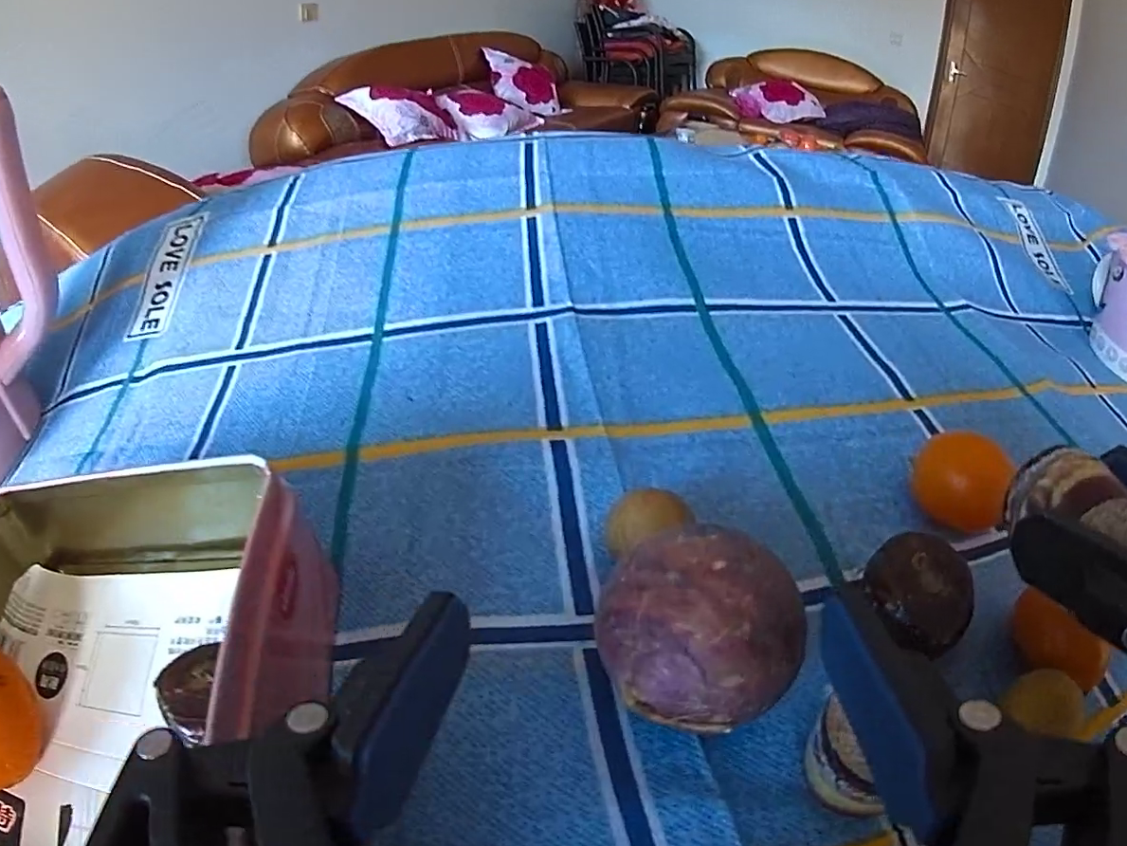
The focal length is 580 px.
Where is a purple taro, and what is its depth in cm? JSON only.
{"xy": [699, 631], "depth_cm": 11.1}
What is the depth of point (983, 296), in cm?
32.9
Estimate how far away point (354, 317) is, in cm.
25.1
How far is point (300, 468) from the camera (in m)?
0.189
